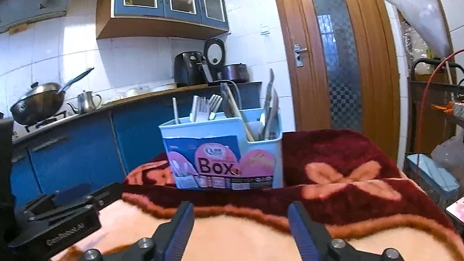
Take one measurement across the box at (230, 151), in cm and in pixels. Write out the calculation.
Real size ~ 17.5 cm
Opposite edges: (166, 153), (281, 150)
Size in the image = sqrt((281 - 166)**2 + (153 - 150)**2) = 115 px
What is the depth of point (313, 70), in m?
1.302
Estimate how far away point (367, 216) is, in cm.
17.8
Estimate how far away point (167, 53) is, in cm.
136.6
